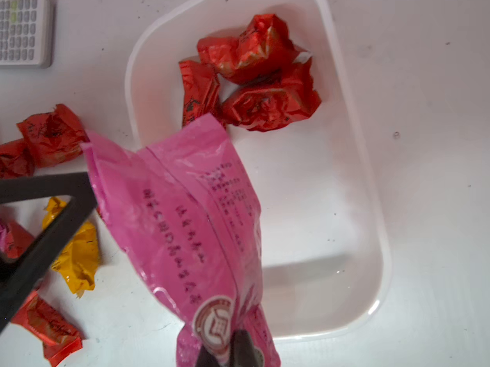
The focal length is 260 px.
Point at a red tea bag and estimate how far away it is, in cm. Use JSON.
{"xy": [264, 105], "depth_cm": 22.5}
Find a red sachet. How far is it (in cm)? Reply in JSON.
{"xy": [246, 57], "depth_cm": 21.8}
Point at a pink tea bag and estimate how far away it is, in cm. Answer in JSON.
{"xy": [178, 203], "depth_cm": 8.8}
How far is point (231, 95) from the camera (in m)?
0.257
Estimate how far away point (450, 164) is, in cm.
21.2
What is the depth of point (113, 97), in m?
0.303
